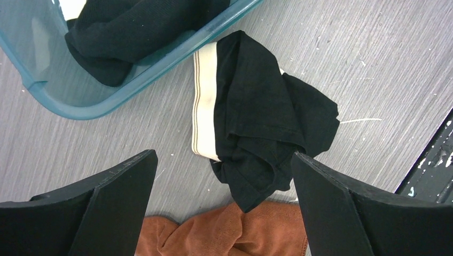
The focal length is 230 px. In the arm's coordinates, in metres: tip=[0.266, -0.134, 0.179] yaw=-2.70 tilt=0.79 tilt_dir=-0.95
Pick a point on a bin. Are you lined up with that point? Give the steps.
Bin: at (24, 26)
Going straight down, the gripper lands at: (240, 136)
Offset right in the image ≈ -0.273 m
Offset up in the image ≈ 0.132 m
Image right, in the arm's axes = (cos(yaw), sin(yaw)) = (cos(-2.70), sin(-2.70)) = (-0.904, -0.427)
Image up, in the arm's axes = (-sin(yaw), cos(yaw)) = (0.427, -0.904)
Move = offset right × image right + offset up × image up = -0.273 × (-0.904, -0.427) + 0.132 × (0.427, -0.904) = (0.303, -0.003) m
Goal = tip + move = (0.266, -0.134) + (0.303, -0.003) = (0.569, -0.137) m
Distance to move = √(0.303² + (-0.003)²) = 0.303 m
Lined up (within 0.02 m)? 0.303 ≥ 0.02, so no
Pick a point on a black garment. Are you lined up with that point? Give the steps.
Black garment: at (274, 120)
Going straight down, the gripper lands at: (240, 136)
Offset right in the image ≈ 0.036 m
Offset up in the image ≈ 0.018 m
Image right, in the arm's axes = (cos(yaw), sin(yaw)) = (cos(-2.70), sin(-2.70)) = (-0.904, -0.427)
Image up, in the arm's axes = (-sin(yaw), cos(yaw)) = (0.427, -0.904)
Move = offset right × image right + offset up × image up = 0.036 × (-0.904, -0.427) + 0.018 × (0.427, -0.904) = (-0.025, -0.032) m
Goal = tip + move = (0.266, -0.134) + (-0.025, -0.032) = (0.241, -0.166) m
Distance to move = √((-0.025)² + (-0.032)²) = 0.041 m
Lined up (within 0.02 m)? 0.041 ≥ 0.02, so no
